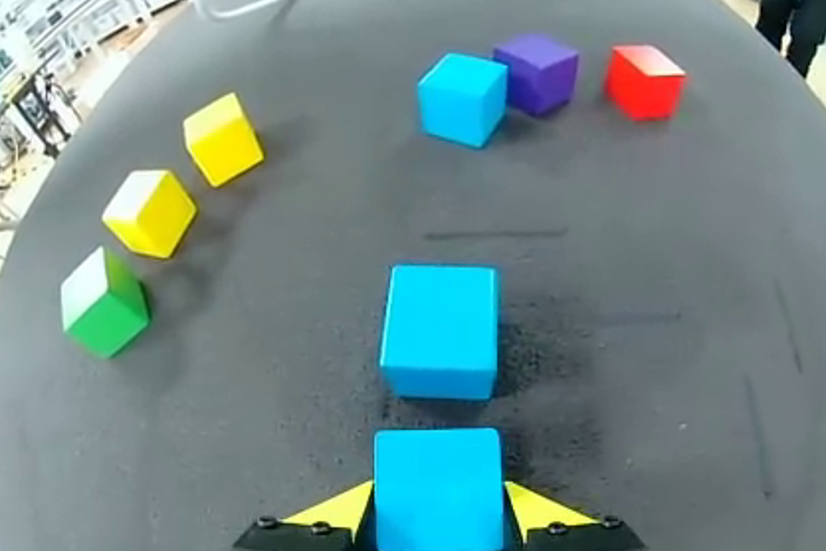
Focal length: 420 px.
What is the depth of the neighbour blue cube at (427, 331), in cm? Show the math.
Physical size ≈ 3.0 cm
Edge pixels: (382, 329), (499, 335)
Apparent size = √((499 - 382)² + (335 - 329)²) = 117 px
Depth = focal length × physical size / apparent size = 420 × 3.0 / 117 = 10.8 cm
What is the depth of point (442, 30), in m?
0.227
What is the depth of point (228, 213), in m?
0.167
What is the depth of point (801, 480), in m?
0.110
